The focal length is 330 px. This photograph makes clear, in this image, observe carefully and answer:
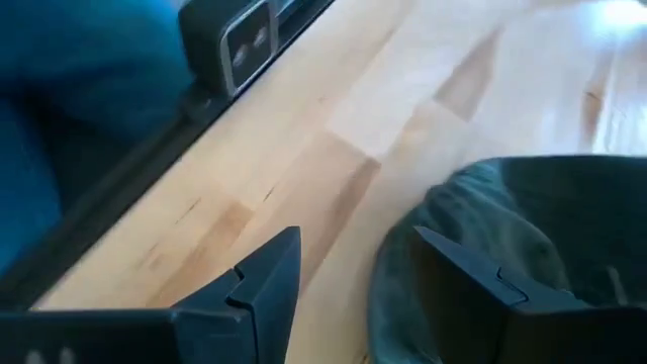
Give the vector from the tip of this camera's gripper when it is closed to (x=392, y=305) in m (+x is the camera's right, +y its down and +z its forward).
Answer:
(0.020, 0.042, 0.053)

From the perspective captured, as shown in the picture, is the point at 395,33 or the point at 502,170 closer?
the point at 502,170

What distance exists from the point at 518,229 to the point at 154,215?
0.630 ft

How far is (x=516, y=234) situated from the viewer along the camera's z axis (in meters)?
0.17

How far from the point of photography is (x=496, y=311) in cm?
6.1

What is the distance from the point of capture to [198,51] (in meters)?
0.16

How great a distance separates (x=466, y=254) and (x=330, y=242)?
0.336ft

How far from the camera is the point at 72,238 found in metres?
0.15

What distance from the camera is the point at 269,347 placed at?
0.224ft

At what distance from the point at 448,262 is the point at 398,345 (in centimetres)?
9.7

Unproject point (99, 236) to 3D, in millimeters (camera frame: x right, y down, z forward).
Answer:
(-113, 25, 158)

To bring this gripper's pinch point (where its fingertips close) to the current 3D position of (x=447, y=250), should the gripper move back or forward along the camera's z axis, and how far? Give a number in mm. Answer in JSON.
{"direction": "back", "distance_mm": 24}

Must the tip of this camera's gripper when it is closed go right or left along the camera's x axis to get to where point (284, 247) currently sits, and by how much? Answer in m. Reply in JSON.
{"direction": "left", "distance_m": 0.023}

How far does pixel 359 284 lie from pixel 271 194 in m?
0.07

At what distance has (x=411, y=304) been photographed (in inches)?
6.41

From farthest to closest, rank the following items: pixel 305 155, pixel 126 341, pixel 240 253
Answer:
pixel 305 155 > pixel 240 253 > pixel 126 341

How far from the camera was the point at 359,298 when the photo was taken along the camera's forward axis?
0.559 ft

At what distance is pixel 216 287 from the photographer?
64mm

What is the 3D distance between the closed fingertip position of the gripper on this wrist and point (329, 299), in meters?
0.07

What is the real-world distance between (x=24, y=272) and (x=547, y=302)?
195mm

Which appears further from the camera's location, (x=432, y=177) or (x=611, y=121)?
(x=611, y=121)

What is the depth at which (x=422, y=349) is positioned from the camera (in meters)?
0.15

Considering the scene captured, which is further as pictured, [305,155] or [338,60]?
[338,60]

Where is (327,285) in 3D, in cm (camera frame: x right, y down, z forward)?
(-0.2, 5.2, 17.0)

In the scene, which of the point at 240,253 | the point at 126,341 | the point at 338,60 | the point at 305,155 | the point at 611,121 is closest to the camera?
the point at 126,341

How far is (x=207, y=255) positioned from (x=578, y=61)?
343 millimetres

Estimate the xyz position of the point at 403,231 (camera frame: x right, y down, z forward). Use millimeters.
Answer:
(40, 25, 180)
